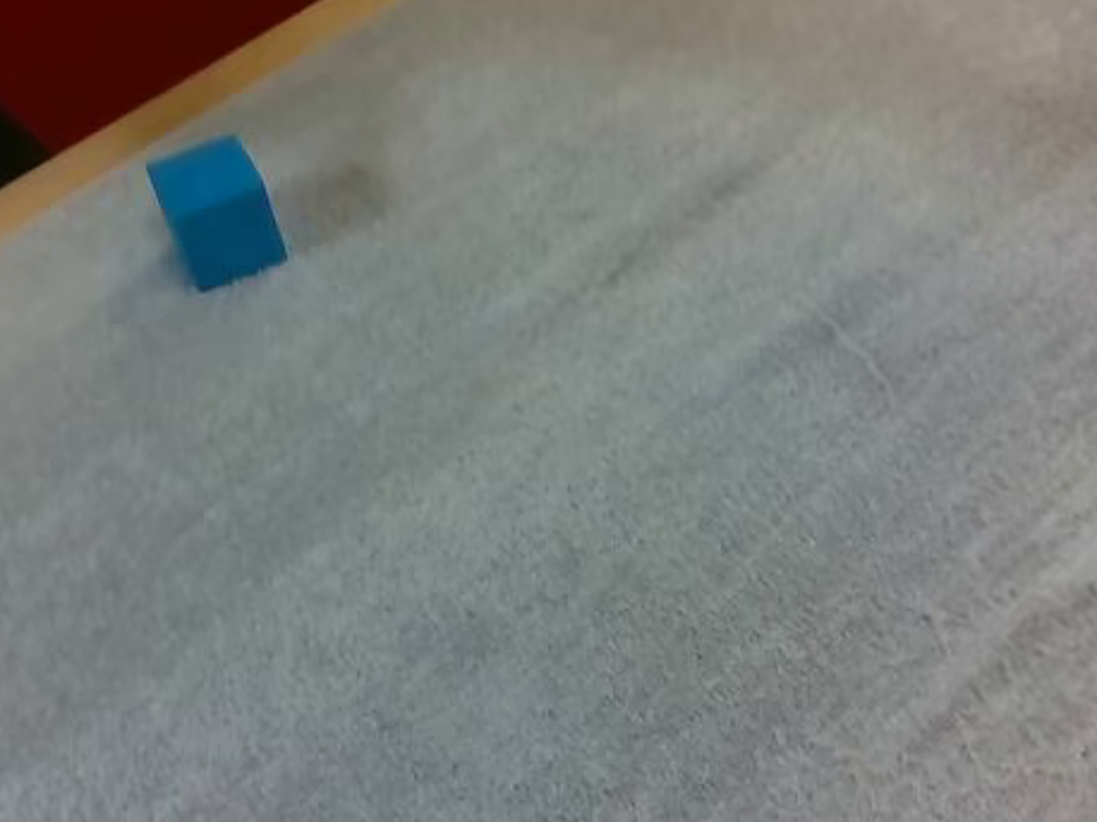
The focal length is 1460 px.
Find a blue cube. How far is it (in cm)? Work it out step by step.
Position in the image: (209, 190)
Endpoints: (194, 147), (242, 275)
Span in the image = sqrt((242 - 194)**2 + (275 - 147)**2) = 137 px
Real span ~ 5.3 cm
Distance from the camera = focal length * real span / span in the image = 1460 * 5.3 / 137 = 56.5 cm
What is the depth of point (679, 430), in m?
0.517
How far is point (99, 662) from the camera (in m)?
0.481
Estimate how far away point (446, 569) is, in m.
0.489
